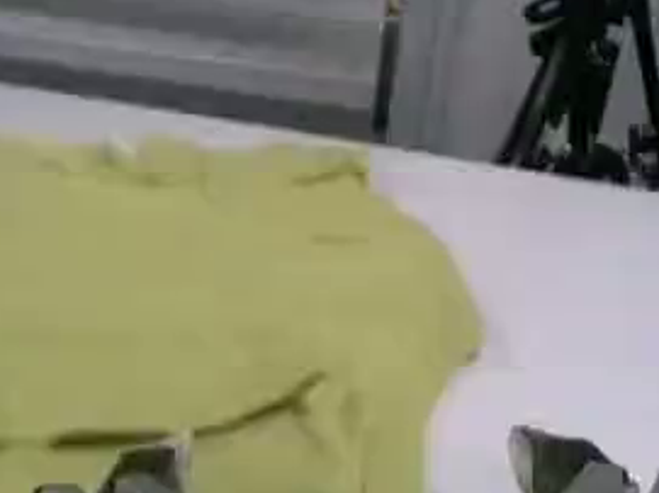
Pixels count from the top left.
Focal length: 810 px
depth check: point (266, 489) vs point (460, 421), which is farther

point (460, 421)

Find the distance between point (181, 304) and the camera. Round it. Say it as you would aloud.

thirty-six centimetres

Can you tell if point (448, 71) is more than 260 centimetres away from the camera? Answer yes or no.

no

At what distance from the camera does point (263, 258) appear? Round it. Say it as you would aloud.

forty-one centimetres

